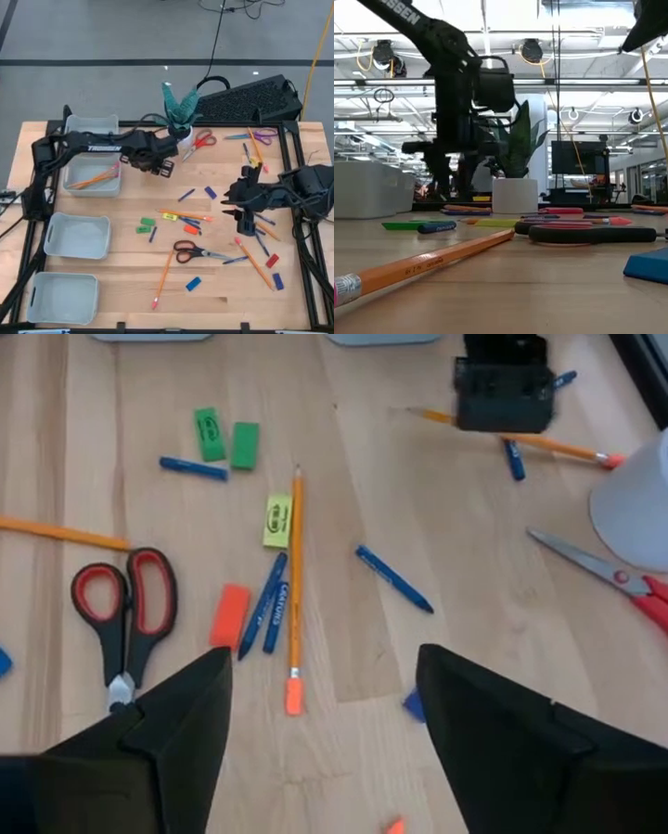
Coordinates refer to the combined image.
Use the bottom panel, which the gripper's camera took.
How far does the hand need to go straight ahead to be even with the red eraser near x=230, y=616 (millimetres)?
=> ~202 mm
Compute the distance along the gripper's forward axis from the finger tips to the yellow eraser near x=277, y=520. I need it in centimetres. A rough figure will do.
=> ~26 cm
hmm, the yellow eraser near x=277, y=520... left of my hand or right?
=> Left
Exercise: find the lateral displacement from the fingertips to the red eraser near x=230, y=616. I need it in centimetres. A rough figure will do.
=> 5 cm to the left
